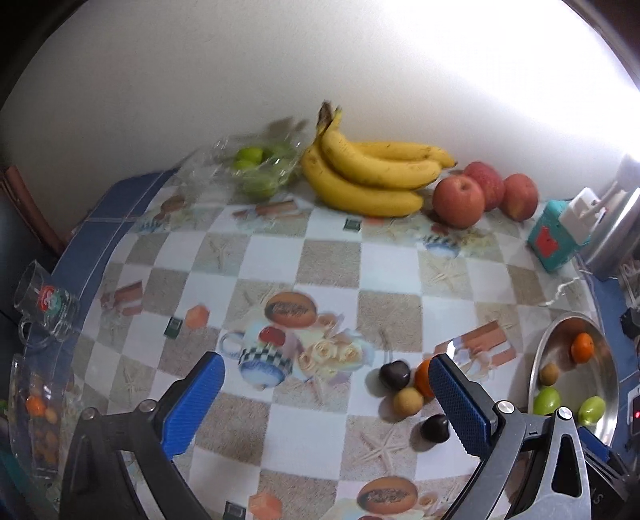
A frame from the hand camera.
[request] Under 60 cm from the camera, pixel <434, 241>?
[reply] Yes
[request] Under 20 cm from the camera, pixel <166, 293>?
[reply] No
[request] Under 15 cm from the camera, pixel <289, 339>?
[reply] No
[request] Under 60 cm from the camera, pixel <521, 176>?
[reply] Yes
[request] Under 30 cm from the camera, pixel <275, 339>?
[reply] Yes
[request] Under 50 cm from the camera, pixel <222, 333>?
[reply] Yes
[request] If I'm looking through this camera, how far away is pixel <385, 93> in centimetres?
[reply] 29.0 cm
[request] Compute the norm of the vector from pixel <166, 293> to pixel <275, 339>. Measure in centimetres.
[reply] 15.4 cm
